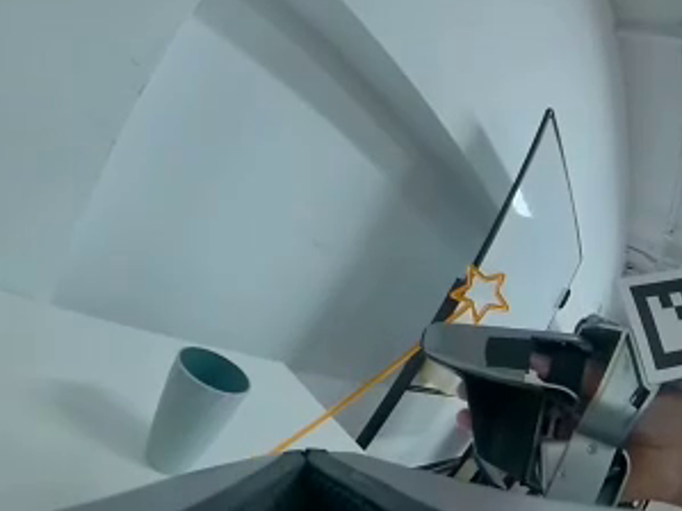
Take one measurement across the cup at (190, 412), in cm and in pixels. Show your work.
Real span ≈ 6.2 cm
Opposite edges: (161, 398), (220, 428)
Span in pixels = √((220 - 161)² + (428 - 398)²) = 66 px
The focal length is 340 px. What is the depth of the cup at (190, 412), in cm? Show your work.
Distance from the camera = focal length · real span / span in pixels = 340 · 6.2 / 66 = 31.9 cm
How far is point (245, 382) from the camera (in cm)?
34.3
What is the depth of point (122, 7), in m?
0.366
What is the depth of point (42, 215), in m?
0.423
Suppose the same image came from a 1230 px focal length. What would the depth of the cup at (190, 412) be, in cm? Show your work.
Distance from the camera = focal length · real span / span in pixels = 1230 · 6.2 / 66 = 115.5 cm
